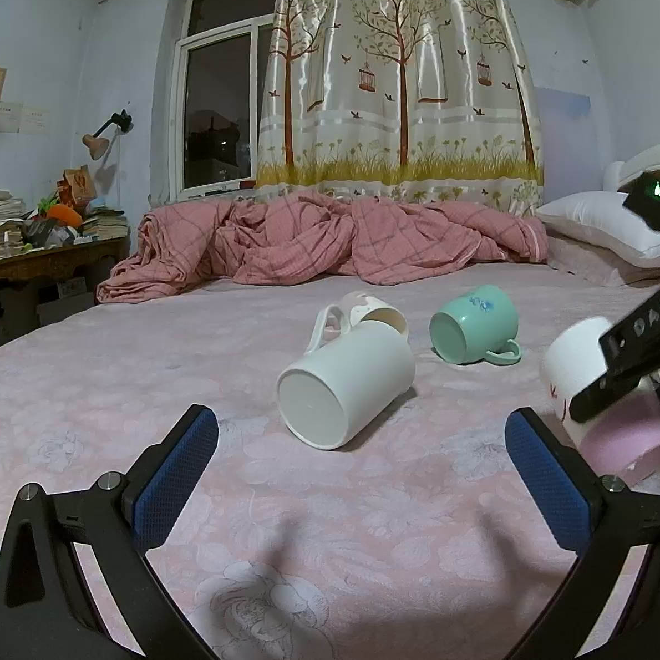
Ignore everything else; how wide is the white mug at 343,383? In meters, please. 0.071
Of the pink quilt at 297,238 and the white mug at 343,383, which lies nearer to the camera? white mug
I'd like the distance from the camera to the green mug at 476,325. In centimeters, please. 38.9
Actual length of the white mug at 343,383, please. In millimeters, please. 129
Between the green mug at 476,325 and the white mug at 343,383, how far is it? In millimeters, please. 211
